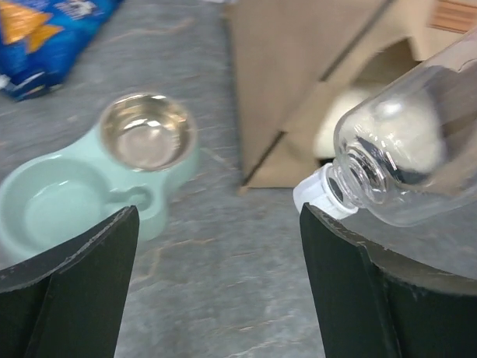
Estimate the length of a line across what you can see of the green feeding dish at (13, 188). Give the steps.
Actual size ≈ 28.2 cm
Edge pixels: (9, 255), (196, 126)
Size in pixels = √((196 − 9)² + (255 − 126)²) = 227 px
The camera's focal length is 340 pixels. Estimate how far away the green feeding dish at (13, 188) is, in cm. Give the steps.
Distance = focal length × actual size ÷ size in pixels = 340 × 28.2 ÷ 227 = 42.2 cm
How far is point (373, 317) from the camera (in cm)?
7.8
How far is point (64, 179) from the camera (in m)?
0.443
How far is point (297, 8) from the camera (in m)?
0.469
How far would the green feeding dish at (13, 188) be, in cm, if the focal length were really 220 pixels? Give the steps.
Distance = focal length × actual size ÷ size in pixels = 220 × 28.2 ÷ 227 = 27.3 cm
